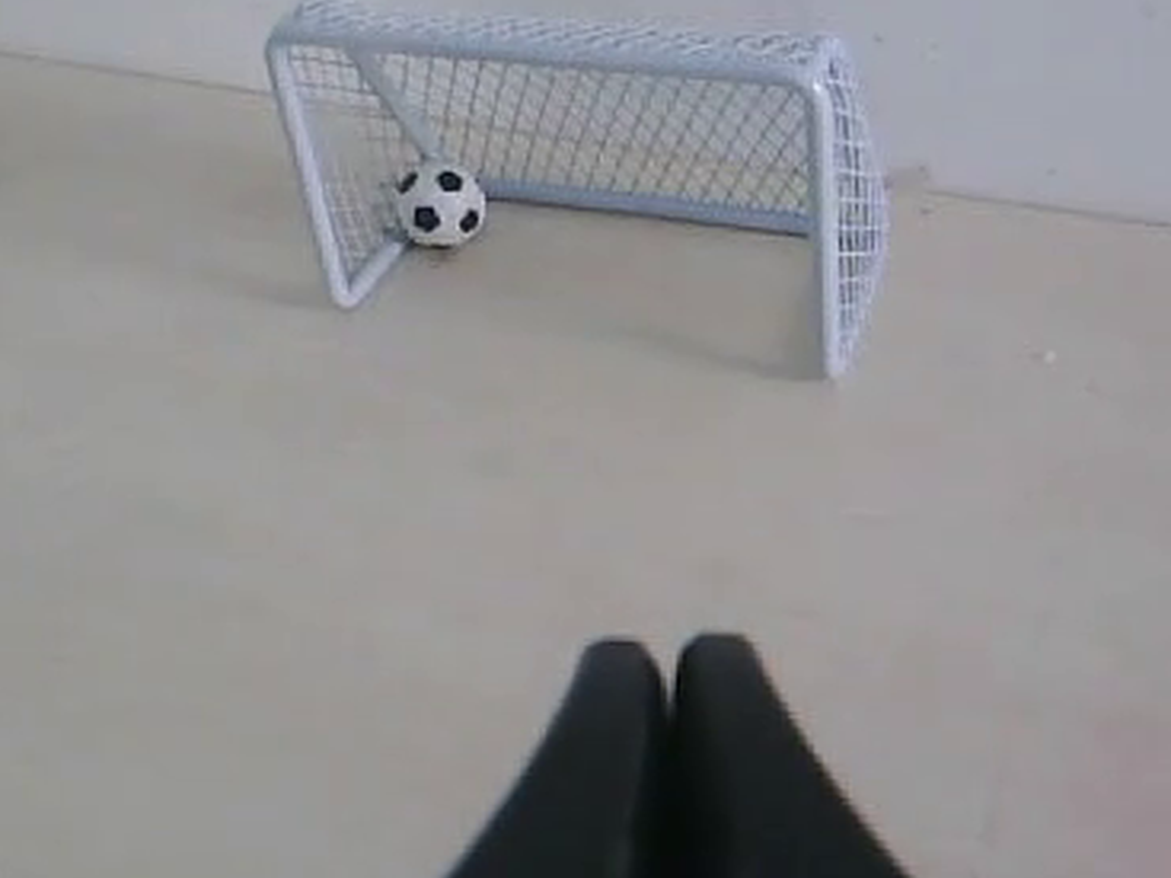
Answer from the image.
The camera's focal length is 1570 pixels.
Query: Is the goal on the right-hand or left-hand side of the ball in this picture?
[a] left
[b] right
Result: [b]
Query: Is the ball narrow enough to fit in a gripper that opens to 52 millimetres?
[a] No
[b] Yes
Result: [b]
